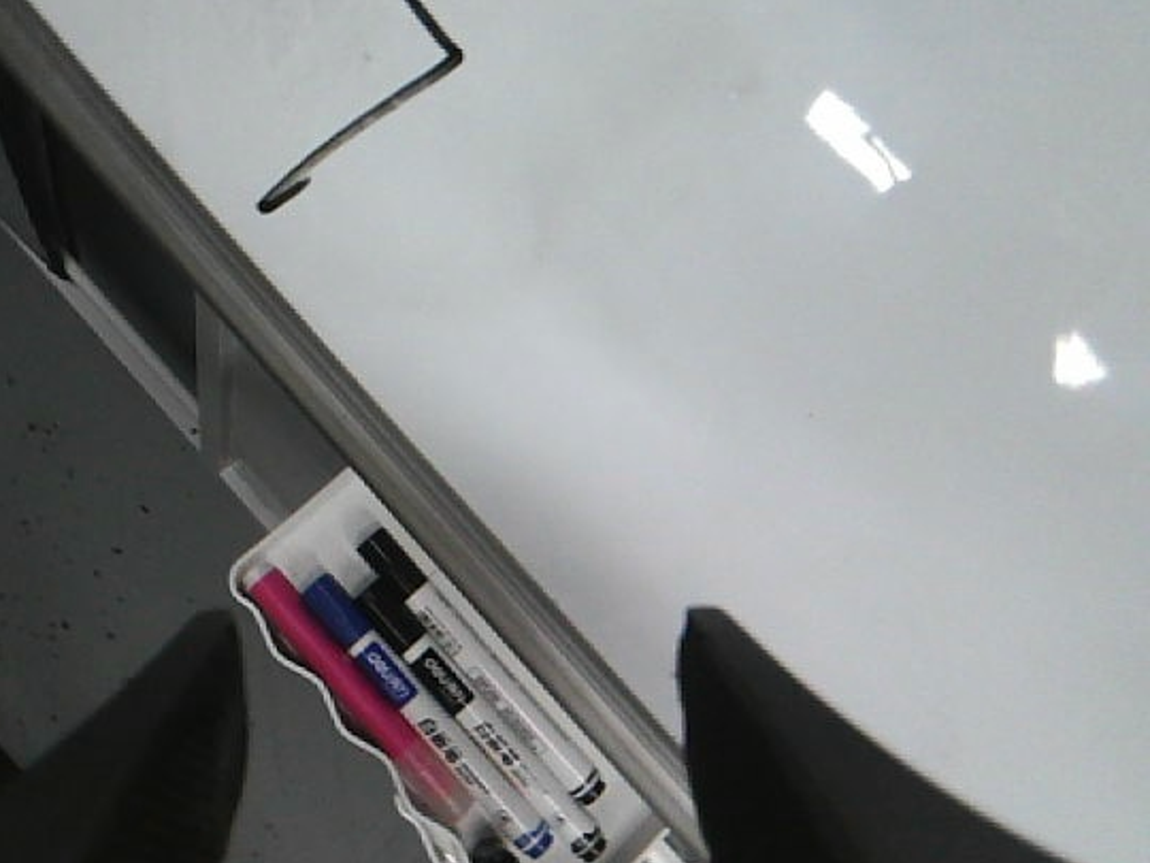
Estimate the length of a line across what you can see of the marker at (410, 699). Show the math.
Real span ≈ 14.4 cm
Endpoints: (310, 584), (543, 852)
Apparent span = √((543 - 310)² + (852 - 584)²) = 355 px
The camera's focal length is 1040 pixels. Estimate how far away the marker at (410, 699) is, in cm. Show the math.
Distance = focal length × real span / apparent span = 1040 × 14.4 / 355 = 42.2 cm
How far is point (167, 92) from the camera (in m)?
0.306
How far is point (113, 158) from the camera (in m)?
0.316
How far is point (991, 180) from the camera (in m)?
0.226
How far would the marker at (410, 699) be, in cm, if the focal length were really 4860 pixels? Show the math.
Distance = focal length × real span / apparent span = 4860 × 14.4 / 355 = 197.1 cm
